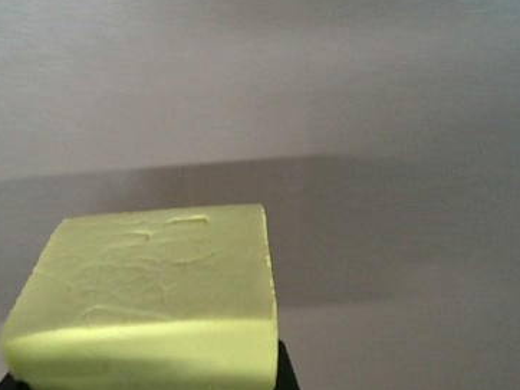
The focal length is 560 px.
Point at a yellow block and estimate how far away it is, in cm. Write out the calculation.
Location: (141, 324)
Edge pixels: (5, 358), (276, 358)
Size in the image = 276 - 5 = 271 px
True size ≈ 6.1 cm
Distance from the camera = focal length * true size / size in the image = 560 * 6.1 / 271 = 12.6 cm
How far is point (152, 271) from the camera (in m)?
0.142
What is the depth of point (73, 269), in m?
0.148
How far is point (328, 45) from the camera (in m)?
0.211
